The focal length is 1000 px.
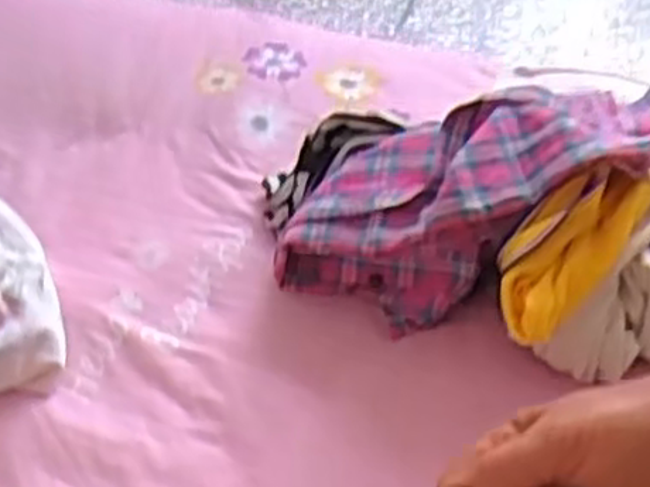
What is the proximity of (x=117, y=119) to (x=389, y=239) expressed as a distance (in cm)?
36.3

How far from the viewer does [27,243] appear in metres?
0.859

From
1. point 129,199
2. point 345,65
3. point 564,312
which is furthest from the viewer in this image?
point 345,65

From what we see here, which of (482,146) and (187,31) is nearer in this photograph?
(482,146)

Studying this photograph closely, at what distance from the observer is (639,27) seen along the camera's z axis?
1.907m

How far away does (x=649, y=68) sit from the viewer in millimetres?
1898

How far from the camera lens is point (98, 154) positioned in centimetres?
100.5

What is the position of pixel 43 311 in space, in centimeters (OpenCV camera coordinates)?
(-23.3, 5.6, 80.7)

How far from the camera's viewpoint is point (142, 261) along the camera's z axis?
89.8cm

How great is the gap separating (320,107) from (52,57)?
29.9cm

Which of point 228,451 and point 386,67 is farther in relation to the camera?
point 386,67

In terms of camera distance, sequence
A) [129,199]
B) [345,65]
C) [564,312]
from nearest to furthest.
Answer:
1. [564,312]
2. [129,199]
3. [345,65]

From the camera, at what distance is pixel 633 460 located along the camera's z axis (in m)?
0.399

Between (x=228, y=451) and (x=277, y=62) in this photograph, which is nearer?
(x=228, y=451)

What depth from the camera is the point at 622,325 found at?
2.590 feet

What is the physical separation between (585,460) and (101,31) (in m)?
0.859

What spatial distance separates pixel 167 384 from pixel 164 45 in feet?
1.413

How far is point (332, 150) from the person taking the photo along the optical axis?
3.058 feet

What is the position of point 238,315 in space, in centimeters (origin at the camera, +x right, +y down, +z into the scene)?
(-7.5, 6.2, 85.3)

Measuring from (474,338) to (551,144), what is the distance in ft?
0.548

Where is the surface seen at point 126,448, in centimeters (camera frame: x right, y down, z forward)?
(-15.7, 16.2, 77.0)

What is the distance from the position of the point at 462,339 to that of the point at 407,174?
0.469ft

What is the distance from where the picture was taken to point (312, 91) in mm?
1036
